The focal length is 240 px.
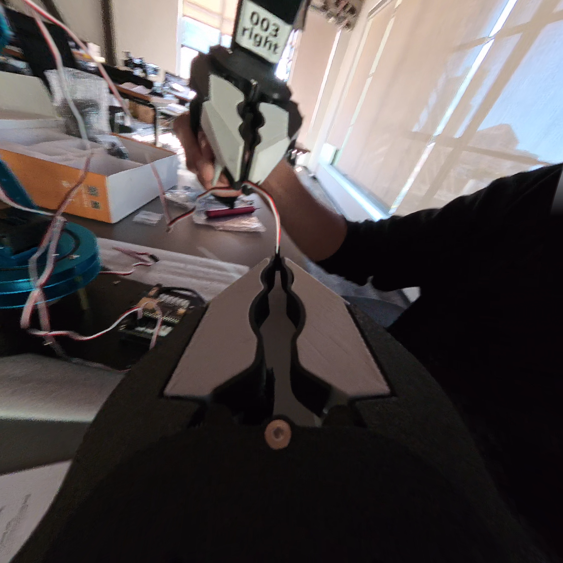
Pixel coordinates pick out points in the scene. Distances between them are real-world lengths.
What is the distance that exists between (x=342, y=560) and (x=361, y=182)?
3.747 metres

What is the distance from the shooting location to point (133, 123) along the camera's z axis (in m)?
4.580

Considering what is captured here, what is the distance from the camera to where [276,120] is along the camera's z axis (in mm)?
176

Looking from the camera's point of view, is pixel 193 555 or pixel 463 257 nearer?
pixel 193 555

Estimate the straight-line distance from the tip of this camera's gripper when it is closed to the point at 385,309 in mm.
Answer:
466

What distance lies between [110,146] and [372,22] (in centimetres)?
561.0

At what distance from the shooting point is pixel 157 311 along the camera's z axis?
10.25 inches

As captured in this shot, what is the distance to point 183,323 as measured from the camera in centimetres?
8.6

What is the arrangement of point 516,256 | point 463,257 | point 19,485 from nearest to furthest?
1. point 19,485
2. point 516,256
3. point 463,257

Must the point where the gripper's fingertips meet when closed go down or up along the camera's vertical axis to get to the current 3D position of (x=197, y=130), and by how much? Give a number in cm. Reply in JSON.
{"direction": "up", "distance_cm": 10.1}

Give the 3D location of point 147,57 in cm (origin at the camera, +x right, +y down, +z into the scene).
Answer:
(-275.8, -461.5, 485.7)

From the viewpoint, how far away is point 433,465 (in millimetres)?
50

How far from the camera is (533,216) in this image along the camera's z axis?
0.270m

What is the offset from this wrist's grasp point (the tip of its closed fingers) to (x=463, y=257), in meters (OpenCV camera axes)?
(0.251, -0.019, 0.173)

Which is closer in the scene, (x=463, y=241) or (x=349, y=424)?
(x=349, y=424)

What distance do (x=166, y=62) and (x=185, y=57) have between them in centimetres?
41.8

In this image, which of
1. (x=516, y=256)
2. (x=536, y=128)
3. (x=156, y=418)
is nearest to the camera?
(x=156, y=418)

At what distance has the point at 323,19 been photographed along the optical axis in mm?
4644

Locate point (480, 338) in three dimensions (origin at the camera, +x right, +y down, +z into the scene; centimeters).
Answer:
(22.9, 6.6, 27.2)

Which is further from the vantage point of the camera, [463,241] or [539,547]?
[463,241]

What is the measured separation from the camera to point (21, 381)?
20.8cm

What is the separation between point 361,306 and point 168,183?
594 mm

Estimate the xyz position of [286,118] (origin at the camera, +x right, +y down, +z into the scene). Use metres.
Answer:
(0.004, -0.127, 0.184)

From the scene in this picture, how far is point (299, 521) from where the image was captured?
40 mm

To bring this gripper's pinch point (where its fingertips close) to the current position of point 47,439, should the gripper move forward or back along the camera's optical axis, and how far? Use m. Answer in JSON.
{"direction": "forward", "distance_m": 0.035}

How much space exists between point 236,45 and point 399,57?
401.2 centimetres

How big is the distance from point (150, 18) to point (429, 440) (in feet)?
23.740
